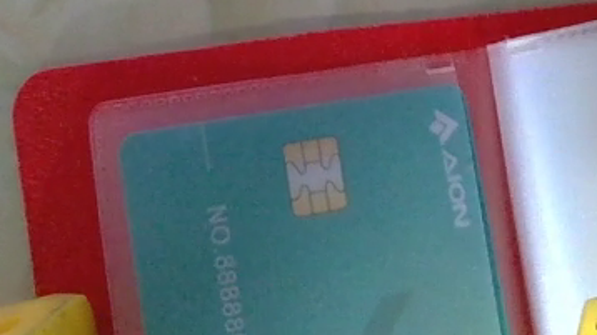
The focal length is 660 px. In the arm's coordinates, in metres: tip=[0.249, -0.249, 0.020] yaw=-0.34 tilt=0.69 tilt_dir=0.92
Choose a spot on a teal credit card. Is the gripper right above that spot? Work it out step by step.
Teal credit card: at (327, 302)
Spot straight below the gripper: (328, 286)
Error right in the picture ≈ 0.000 m
Error up in the picture ≈ -0.002 m
Picture right, in the arm's axes = (cos(yaw), sin(yaw)) = (cos(-0.34), sin(-0.34)) = (0.943, -0.333)
Picture up, in the arm's axes = (-sin(yaw), cos(yaw)) = (0.333, 0.943)
Move = error right · picture right + error up · picture up = 0.000 · (0.943, -0.333) + (-0.002) · (0.333, 0.943) = (-0.001, -0.002) m
Target = tip + move = (0.249, -0.249) + (-0.001, -0.002) = (0.248, -0.251) m
Distance to move = √((-0.001)² + (-0.002)²) = 0.002 m
Lined up (within 0.02 m)? 0.002 < 0.02, so yes
